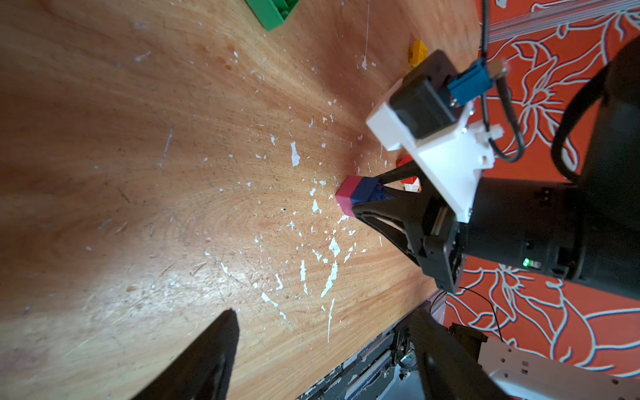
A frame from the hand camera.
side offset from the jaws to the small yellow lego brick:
138 mm to the right
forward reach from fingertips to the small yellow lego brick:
315 mm
